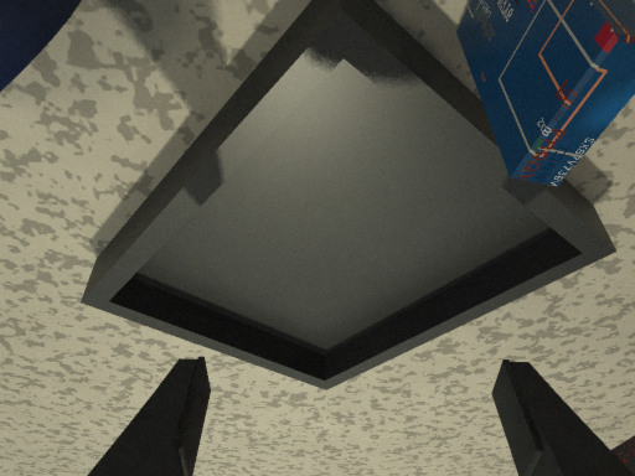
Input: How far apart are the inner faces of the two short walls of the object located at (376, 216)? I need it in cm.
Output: 14
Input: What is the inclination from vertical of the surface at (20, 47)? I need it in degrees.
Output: 30
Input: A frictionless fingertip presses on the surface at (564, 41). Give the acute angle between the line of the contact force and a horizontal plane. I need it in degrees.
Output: 0
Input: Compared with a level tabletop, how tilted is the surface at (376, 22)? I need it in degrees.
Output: 90
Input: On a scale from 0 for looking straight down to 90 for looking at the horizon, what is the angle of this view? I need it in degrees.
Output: 50
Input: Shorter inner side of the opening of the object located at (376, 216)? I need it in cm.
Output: 11
